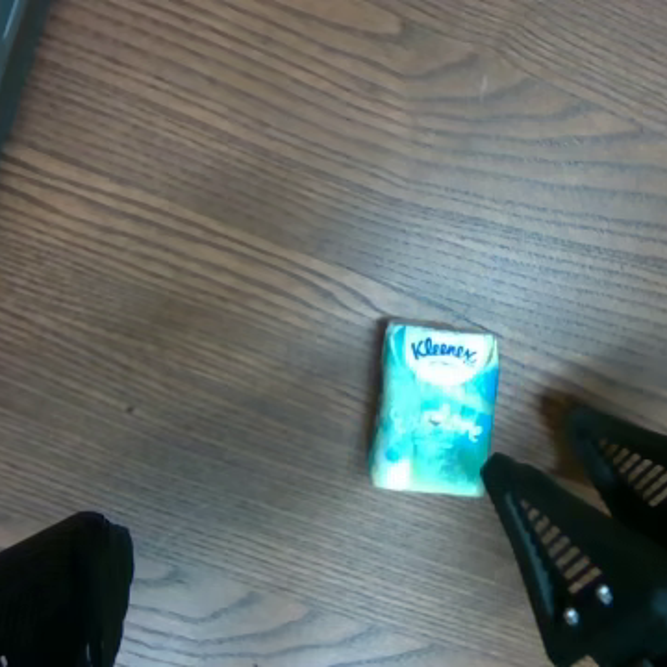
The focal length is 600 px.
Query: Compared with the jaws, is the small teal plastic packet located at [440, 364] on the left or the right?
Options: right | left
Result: right
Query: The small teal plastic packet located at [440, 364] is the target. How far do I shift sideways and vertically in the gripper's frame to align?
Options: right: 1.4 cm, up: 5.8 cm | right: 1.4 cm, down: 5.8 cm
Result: right: 1.4 cm, down: 5.8 cm
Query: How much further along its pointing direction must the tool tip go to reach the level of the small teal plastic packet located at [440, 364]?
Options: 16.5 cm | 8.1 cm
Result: 16.5 cm
